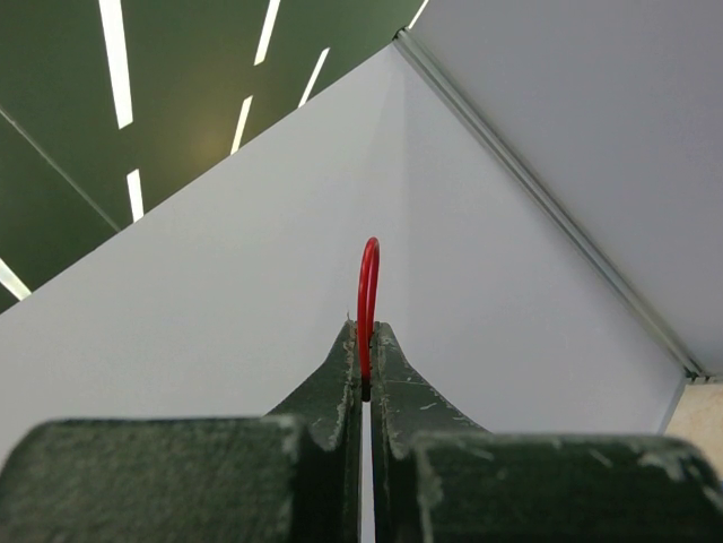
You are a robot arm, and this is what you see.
Q1. i need the depth for the spot at 612,120
Round it.
A1. 82cm

Q2. Depth reading at the spot at 273,258? Round it.
A2. 79cm

Q3. please estimate depth for the spot at 677,320
Round it.
A3. 100cm

Q4. between the spot at 40,365 and the spot at 658,335 which is further from camera
A4. the spot at 658,335

Q5. What's the depth to the spot at 514,164? Round it.
A5. 101cm

Q6. Let me know the depth of the spot at 655,291. Round it.
A6. 99cm

Q7. Q: distance between the spot at 655,291 and the spot at 514,164? Round it.
A7. 39cm

